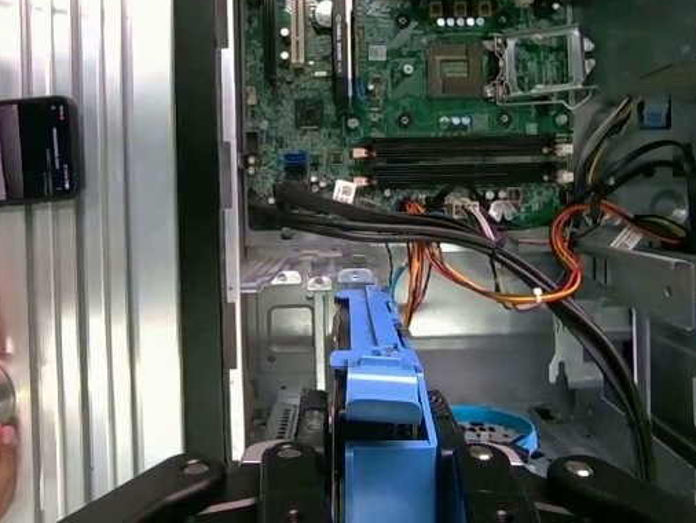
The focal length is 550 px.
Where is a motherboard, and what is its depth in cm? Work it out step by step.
Location: (417, 68)
Edges: (244, 54), (583, 54)
Size in the image = 583 - 244 = 339 px
Real size ≈ 24.6 cm
Depth = focal length * real size / size in the image = 550 * 24.6 / 339 = 39.9 cm
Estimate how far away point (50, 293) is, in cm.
42.5
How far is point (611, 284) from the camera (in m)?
0.353
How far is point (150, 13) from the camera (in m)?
0.423
